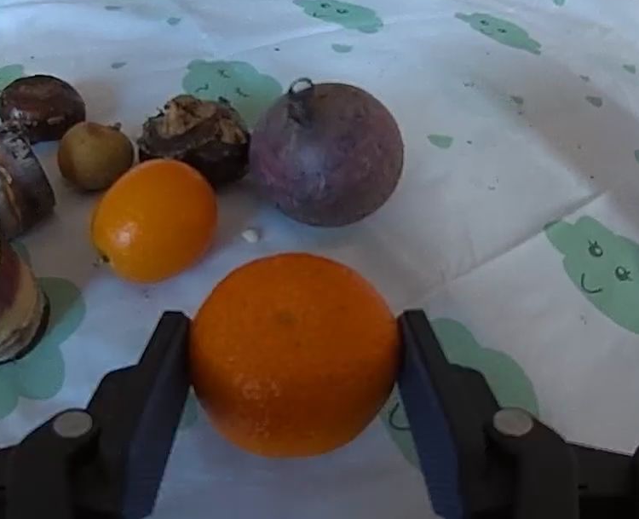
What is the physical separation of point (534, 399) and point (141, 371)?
110mm

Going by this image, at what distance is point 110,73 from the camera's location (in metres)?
0.24

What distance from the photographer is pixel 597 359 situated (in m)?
0.15

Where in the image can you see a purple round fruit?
(327, 155)

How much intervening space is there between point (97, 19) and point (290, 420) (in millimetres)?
292

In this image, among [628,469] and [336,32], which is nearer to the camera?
[628,469]

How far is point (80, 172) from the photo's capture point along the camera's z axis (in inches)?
6.72

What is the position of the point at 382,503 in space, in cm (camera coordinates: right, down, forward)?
(1.6, 6.1, 12.0)

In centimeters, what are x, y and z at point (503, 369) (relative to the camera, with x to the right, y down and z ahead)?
(5.5, 3.4, 14.9)

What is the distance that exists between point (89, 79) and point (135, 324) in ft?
0.51

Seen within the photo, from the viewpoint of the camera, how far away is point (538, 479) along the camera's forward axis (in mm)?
68

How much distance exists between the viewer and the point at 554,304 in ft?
0.55

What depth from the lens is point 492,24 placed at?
1.095ft

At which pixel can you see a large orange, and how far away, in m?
(296,360), 0.099 m

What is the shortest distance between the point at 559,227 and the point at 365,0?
23.0 centimetres

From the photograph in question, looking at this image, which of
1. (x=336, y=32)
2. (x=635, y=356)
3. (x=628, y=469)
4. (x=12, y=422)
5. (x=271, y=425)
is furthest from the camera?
(x=336, y=32)

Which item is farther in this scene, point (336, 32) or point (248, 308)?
point (336, 32)

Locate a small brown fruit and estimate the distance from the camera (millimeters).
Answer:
[95, 155], 171 millimeters

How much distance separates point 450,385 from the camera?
0.303 feet

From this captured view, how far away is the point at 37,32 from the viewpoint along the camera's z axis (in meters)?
0.27
